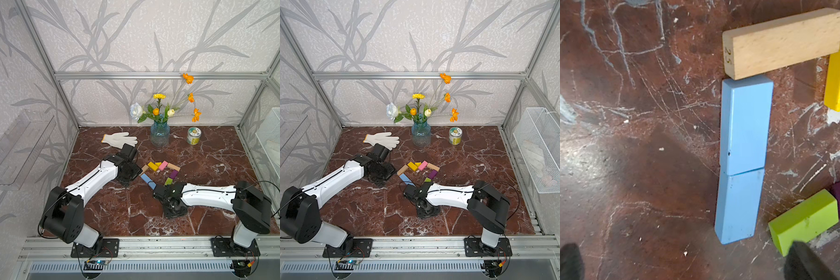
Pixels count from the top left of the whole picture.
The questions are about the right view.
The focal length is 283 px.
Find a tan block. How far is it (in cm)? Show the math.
Position in the image: (783, 44)
Edge pixels: (778, 19), (789, 65)
Apparent size = √((789 − 778)² + (65 − 19)²) = 47 px
Actual size ≈ 2.7 cm
Distance = focal length × actual size ÷ apparent size = 283 × 2.7 ÷ 47 = 16.3 cm
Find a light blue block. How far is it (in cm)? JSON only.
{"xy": [745, 122], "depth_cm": 18.0}
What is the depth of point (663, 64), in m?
0.16
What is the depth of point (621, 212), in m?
0.19
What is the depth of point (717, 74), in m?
0.18
